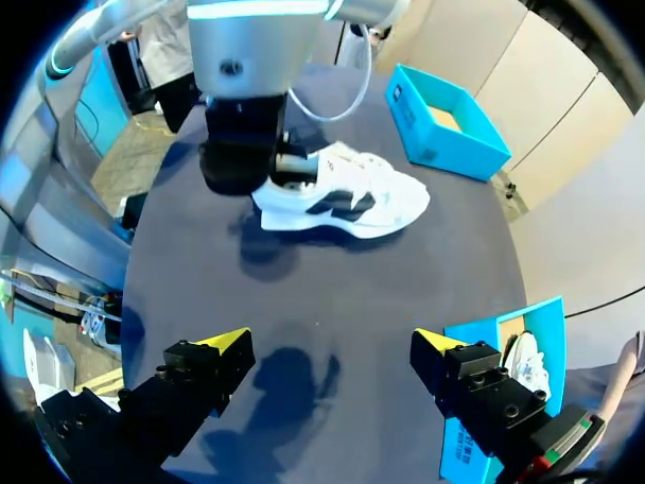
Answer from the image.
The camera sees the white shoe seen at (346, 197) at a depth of 0.297 m.
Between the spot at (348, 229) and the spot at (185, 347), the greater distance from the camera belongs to the spot at (348, 229).
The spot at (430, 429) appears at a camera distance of 0.278 m.
